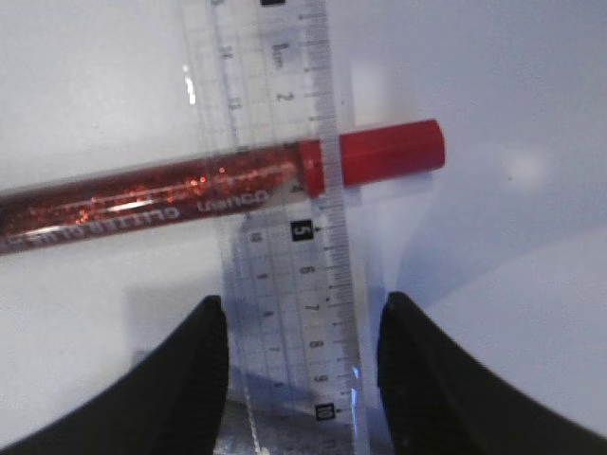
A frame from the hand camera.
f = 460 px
finger-to-red glitter glue pen at column 151, row 199 gap:
4.6 cm
